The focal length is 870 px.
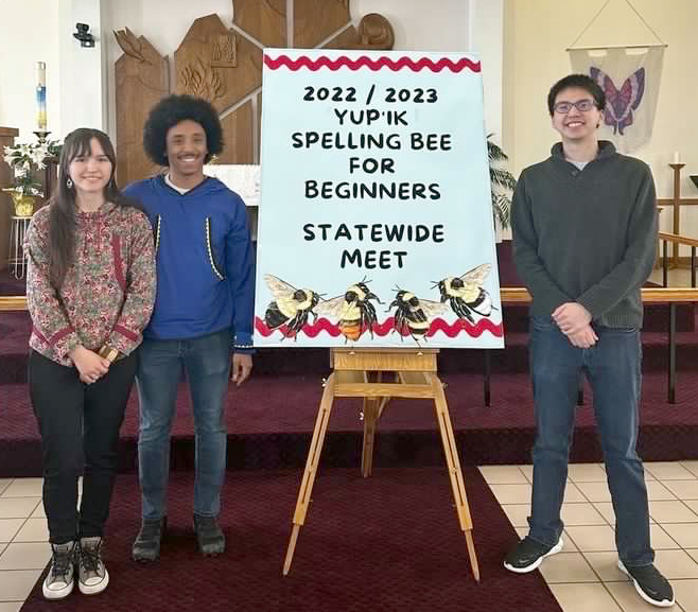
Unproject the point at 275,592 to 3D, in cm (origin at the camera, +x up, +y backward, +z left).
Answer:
(-84, -255, 22)

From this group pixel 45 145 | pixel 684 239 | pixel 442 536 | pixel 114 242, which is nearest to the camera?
pixel 114 242

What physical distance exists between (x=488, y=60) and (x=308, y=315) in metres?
5.59

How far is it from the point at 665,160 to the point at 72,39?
5.48 meters

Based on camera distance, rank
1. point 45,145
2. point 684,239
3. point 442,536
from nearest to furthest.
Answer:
point 442,536 < point 684,239 < point 45,145

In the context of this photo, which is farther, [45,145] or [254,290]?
[45,145]

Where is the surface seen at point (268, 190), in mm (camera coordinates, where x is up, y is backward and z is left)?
(339, -2564, 235)

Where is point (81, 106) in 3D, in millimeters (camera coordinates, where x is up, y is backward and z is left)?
(1693, -7426, 2274)

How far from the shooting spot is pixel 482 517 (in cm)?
311

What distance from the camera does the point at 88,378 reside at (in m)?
2.42

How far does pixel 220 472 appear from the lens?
279cm

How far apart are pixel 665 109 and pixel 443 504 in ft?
20.3

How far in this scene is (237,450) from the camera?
359 centimetres

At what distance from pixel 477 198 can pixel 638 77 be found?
6188 mm

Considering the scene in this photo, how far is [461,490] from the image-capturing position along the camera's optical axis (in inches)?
101

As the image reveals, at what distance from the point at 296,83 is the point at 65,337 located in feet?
3.26

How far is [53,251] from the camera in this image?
239 cm

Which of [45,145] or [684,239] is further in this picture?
[45,145]

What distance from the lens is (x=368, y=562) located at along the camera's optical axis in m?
2.75

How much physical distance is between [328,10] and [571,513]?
5.64 m

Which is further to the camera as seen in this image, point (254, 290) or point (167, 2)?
point (167, 2)

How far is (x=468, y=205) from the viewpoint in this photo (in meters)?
2.58

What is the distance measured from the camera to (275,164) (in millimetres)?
2582
